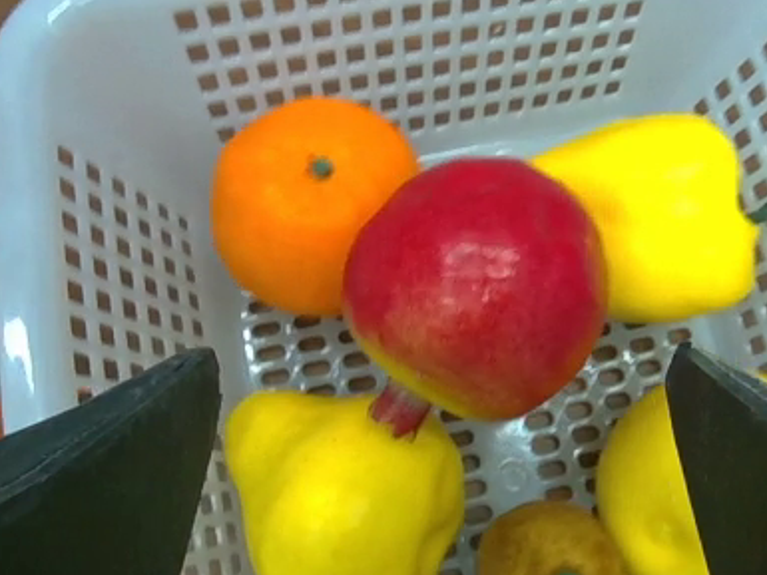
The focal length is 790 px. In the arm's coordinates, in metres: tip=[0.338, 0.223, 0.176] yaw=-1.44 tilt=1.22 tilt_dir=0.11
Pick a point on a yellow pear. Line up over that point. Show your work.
Yellow pear: pixel (343, 510)
Going straight down, the gripper lands at: (431, 427)
Error right in the picture ~ -0.024 m
Error up in the picture ~ -0.022 m
Picture right, in the arm's axes = (cos(yaw), sin(yaw)) = (cos(-1.44), sin(-1.44)) = (0.130, -0.991)
Picture up, in the arm's axes = (-sin(yaw), cos(yaw)) = (0.991, 0.130)
Move = error right * picture right + error up * picture up = -0.024 * (0.130, -0.991) + (-0.022) * (0.991, 0.130) = (-0.025, 0.021) m
New position = tip + move = (0.338, 0.223) + (-0.025, 0.021) = (0.313, 0.244) m
Length of the move = sqrt((-0.025)**2 + 0.021**2) = 0.033 m
Lined up before the move (within 0.02 m)? 0.033 >= 0.02, so no
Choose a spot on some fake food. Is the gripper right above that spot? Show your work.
Fake food: pixel (475, 285)
Going straight down, the gripper lands at: (431, 427)
Error right in the picture ~ 0.008 m
Error up in the picture ~ 0.024 m
Picture right, in the arm's axes = (cos(yaw), sin(yaw)) = (cos(-1.44), sin(-1.44)) = (0.130, -0.991)
Picture up, in the arm's axes = (-sin(yaw), cos(yaw)) = (0.991, 0.130)
Move = error right * picture right + error up * picture up = 0.008 * (0.130, -0.991) + 0.024 * (0.991, 0.130) = (0.025, -0.005) m
New position = tip + move = (0.338, 0.223) + (0.025, -0.005) = (0.363, 0.218) m
Length of the move = sqrt(0.025**2 + (-0.005)**2) = 0.025 m
Lined up (within 0.02 m)? 0.025 >= 0.02, so no
